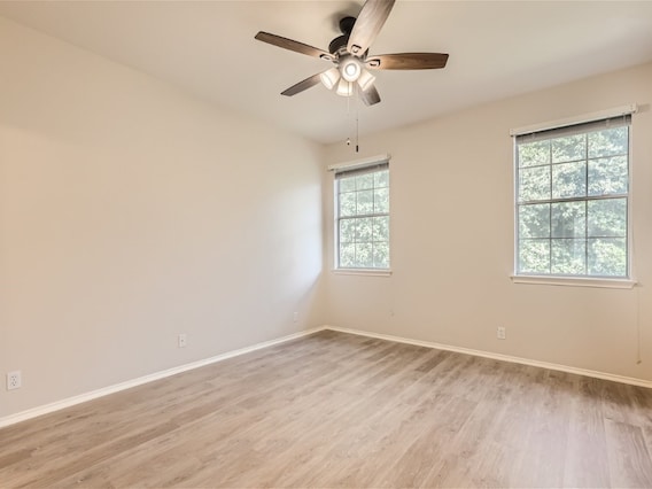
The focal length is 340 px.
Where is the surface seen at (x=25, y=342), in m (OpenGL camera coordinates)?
(-2.16, -0.71, -2.39)

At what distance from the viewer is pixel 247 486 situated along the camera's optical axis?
174cm

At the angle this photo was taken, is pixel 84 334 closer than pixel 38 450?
No

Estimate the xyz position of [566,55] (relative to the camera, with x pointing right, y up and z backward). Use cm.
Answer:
(196, 155, -290)

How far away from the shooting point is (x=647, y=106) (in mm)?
3050

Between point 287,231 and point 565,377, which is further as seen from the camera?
point 287,231

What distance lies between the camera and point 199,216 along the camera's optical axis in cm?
356

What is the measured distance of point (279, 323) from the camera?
445 centimetres

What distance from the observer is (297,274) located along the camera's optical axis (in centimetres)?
475

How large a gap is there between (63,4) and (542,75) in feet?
12.6

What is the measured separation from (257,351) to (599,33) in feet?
13.8

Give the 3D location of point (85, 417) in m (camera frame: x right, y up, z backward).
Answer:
(-1.73, -1.24, -2.40)

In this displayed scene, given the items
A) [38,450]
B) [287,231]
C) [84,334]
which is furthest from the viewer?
[287,231]

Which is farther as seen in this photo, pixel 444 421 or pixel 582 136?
pixel 582 136

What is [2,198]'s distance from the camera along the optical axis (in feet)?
7.54

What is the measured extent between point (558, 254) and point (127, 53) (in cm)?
434

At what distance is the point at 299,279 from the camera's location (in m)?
4.77

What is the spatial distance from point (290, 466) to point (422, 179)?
3.45m

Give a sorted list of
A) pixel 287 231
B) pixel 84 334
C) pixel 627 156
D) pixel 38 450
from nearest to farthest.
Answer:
1. pixel 38 450
2. pixel 84 334
3. pixel 627 156
4. pixel 287 231

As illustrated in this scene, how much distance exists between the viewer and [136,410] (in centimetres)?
253

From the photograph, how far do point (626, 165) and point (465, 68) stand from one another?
169cm

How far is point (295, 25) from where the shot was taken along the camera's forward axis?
2.42 m

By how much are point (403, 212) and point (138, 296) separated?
10.4 ft
